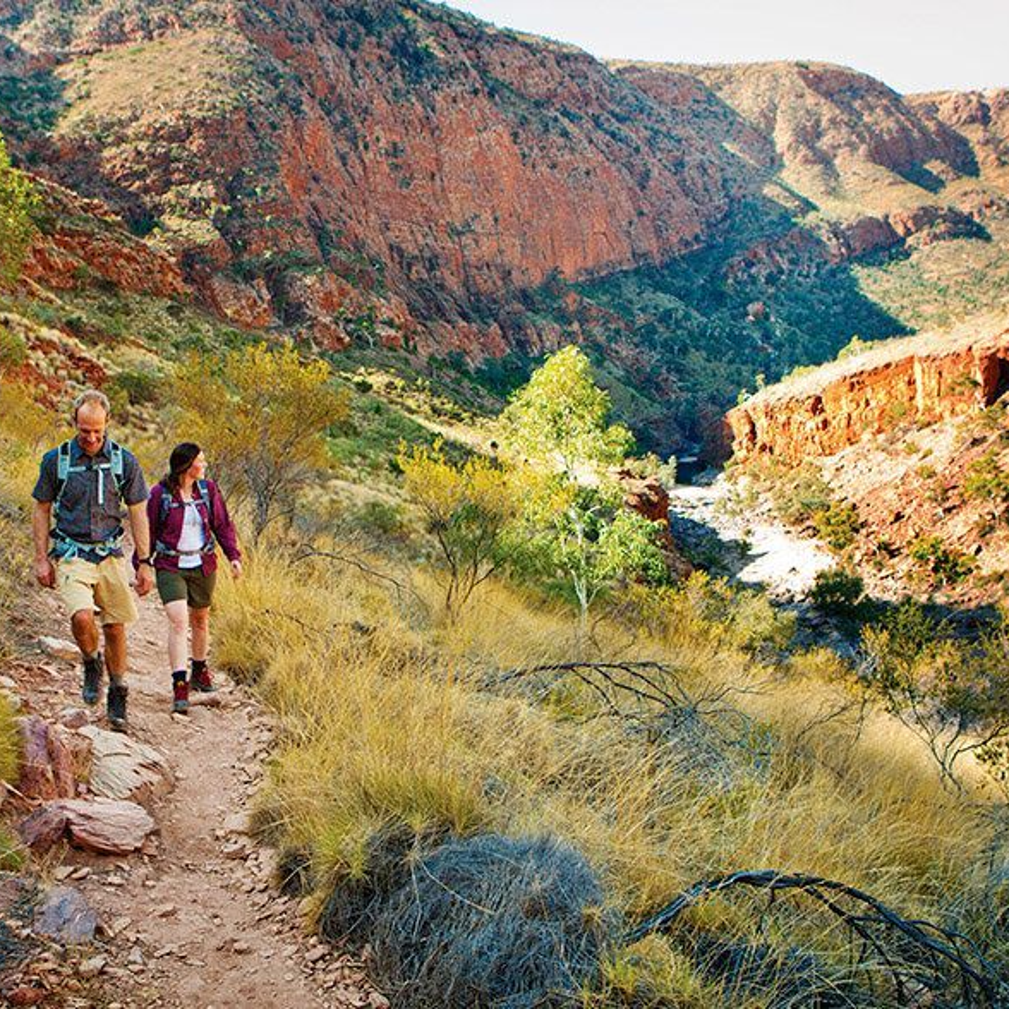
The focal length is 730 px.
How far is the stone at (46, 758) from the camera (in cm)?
305.9
